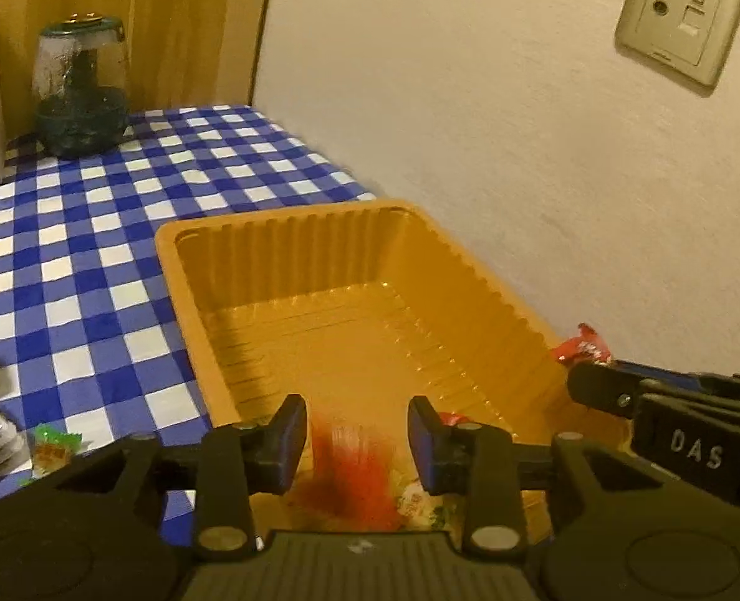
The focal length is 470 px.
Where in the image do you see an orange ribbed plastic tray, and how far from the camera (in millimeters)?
(196, 327), 227 millimeters

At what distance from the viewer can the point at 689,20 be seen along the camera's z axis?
0.709 ft

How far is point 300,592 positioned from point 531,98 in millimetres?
383

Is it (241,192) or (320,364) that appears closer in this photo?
(320,364)

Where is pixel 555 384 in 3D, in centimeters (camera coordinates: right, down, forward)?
(11.7, 5.3, 27.4)

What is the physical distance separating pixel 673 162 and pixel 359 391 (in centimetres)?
27.3

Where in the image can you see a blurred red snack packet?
(355,474)

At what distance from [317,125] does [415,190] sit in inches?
7.45

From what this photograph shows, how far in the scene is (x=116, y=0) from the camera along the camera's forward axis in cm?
44.4

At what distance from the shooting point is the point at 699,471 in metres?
0.095

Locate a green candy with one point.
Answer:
(53,446)

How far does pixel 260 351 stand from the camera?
308 mm

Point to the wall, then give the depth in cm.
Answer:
[558,177], 34.6 cm

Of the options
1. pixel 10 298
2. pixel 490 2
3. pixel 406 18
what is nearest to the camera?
pixel 10 298

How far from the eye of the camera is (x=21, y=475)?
191mm

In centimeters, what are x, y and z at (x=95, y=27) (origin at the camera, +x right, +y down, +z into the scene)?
(-29.7, -29.7, 37.6)

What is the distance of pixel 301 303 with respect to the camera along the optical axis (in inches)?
13.98

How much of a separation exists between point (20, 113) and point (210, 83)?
0.955 feet

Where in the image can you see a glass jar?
(81, 93)

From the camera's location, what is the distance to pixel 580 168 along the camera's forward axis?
328 mm

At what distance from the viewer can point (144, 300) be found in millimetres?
319

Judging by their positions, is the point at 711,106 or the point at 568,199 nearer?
the point at 711,106
